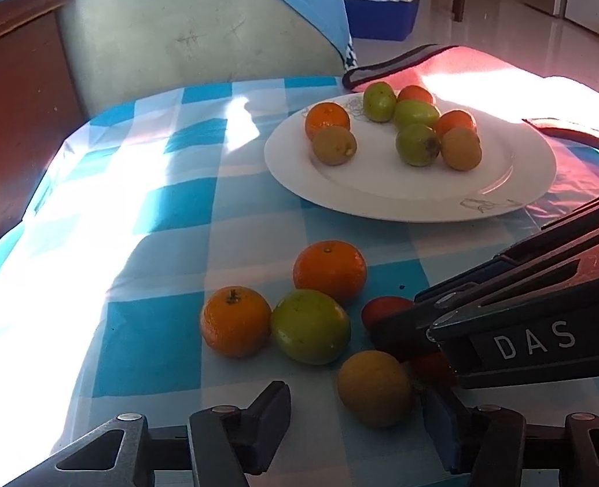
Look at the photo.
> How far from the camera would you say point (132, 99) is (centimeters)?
Roughly 46.2cm.
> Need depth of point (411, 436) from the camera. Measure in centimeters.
Roughly 14.7cm.
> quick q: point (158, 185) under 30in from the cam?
Yep.
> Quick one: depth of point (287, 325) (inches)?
Roughly 6.6in.
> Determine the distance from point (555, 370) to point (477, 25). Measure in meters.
Roughly 2.420m.
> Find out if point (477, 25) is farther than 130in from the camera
Nope.
